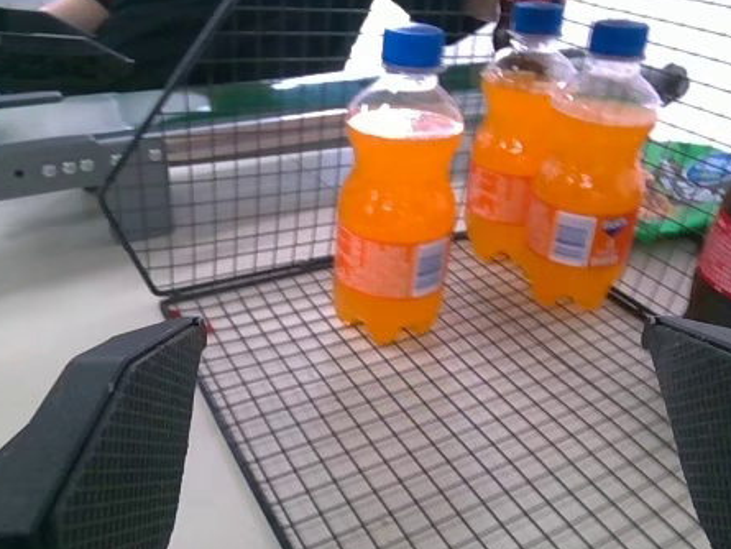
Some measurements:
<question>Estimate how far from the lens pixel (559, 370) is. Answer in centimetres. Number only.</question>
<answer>35.9</answer>
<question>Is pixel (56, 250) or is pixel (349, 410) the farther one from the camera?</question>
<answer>pixel (56, 250)</answer>
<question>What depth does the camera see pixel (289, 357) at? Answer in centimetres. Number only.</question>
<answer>35.6</answer>
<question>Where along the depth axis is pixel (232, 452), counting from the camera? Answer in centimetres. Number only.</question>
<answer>29.2</answer>
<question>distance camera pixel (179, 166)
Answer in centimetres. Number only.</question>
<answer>44.3</answer>
